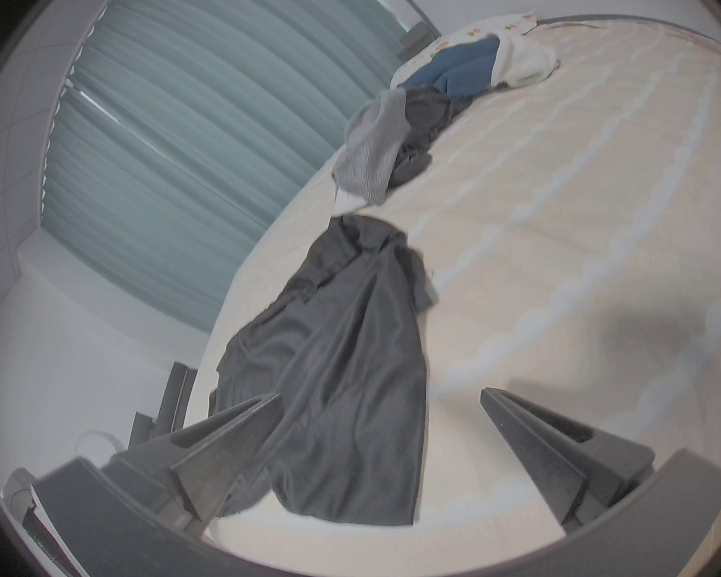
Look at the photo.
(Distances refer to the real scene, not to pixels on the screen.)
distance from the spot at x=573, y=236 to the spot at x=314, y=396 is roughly 257 mm
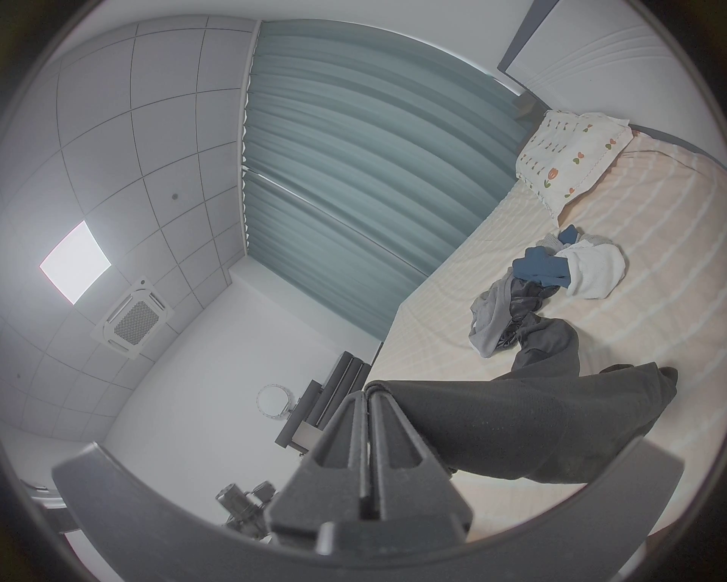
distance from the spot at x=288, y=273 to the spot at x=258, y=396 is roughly 1991 mm
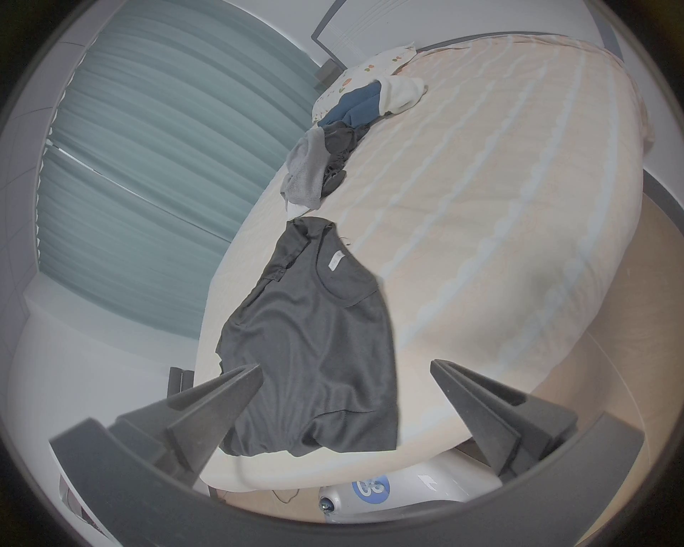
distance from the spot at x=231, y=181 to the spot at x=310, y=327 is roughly 1579 mm
